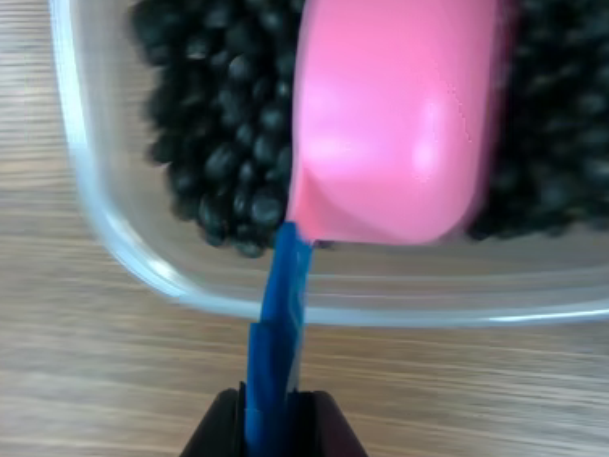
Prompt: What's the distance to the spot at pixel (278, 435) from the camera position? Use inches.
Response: 3.0 in

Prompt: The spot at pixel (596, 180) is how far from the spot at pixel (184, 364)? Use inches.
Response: 6.5 in

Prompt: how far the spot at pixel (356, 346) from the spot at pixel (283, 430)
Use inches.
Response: 5.4 in

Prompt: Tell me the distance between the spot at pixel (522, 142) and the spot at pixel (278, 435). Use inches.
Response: 3.9 in

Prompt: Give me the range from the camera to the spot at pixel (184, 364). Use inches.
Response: 8.6 in

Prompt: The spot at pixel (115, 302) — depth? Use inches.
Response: 8.4 in

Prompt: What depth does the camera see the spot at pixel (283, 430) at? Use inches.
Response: 3.0 in

